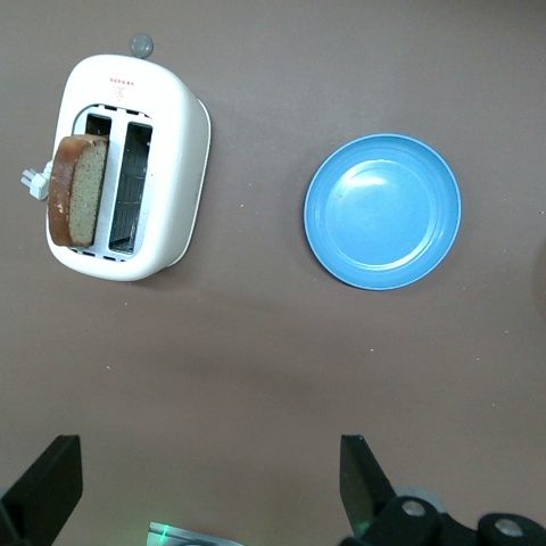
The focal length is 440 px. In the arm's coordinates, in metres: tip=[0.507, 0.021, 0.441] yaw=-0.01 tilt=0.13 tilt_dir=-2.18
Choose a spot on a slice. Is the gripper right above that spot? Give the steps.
Slice: pixel (79, 165)
Going straight down, the gripper lands at: (257, 258)
Error right in the image: about -0.144 m
Error up in the image: about 0.117 m
Image right, in the arm's axes = (cos(yaw), sin(yaw)) = (cos(-0.01), sin(-0.01)) = (1.000, -0.010)
Image up, in the arm's axes = (-sin(yaw), cos(yaw)) = (0.010, 1.000)
Move = error right * image right + error up * image up = -0.144 * (1.000, -0.010) + 0.117 * (0.010, 1.000) = (-0.143, 0.118) m
Goal = tip + move = (0.507, 0.021) + (-0.143, 0.118) = (0.364, 0.139) m
Distance to move = sqrt((-0.143)^2 + 0.118^2) = 0.185 m
Lined up (within 0.02 m)? 0.185 >= 0.02, so no
